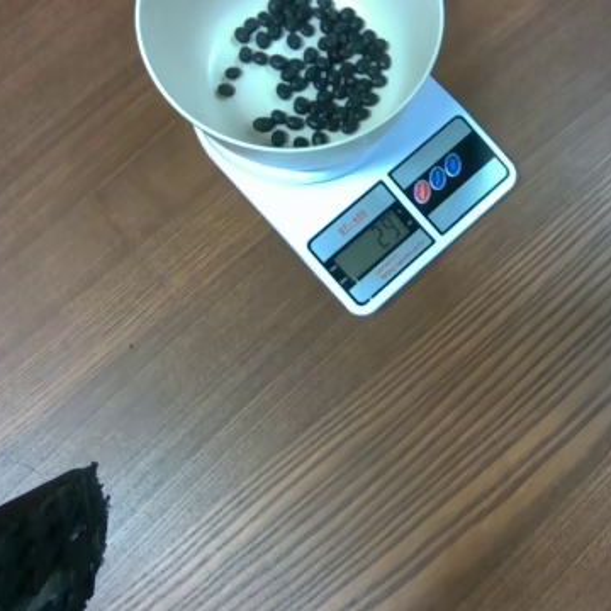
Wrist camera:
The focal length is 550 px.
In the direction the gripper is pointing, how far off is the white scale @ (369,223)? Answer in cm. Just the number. 28.1
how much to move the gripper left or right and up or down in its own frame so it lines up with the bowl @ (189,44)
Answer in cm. left by 11.2, up by 6.9
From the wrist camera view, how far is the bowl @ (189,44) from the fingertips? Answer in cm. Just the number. 32.7
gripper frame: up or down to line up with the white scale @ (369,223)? down
